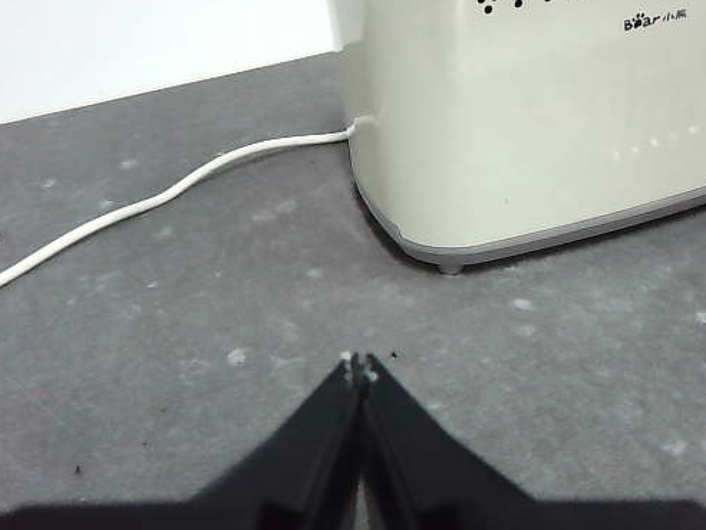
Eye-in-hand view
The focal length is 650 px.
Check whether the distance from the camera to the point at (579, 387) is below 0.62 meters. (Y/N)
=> Y
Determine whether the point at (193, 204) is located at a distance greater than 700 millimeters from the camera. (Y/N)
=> N
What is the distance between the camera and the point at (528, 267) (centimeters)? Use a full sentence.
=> The distance from the camera to the point at (528, 267) is 35.2 centimeters.
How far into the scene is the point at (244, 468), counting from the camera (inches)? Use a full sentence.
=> From the lens, the point at (244, 468) is about 3.5 inches away.
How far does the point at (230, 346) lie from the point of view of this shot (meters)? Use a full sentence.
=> The estimated depth of the point at (230, 346) from the camera is 0.333 meters.
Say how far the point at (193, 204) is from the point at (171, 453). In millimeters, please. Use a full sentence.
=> The real-world distance between the point at (193, 204) and the point at (171, 453) is approximately 228 millimeters.
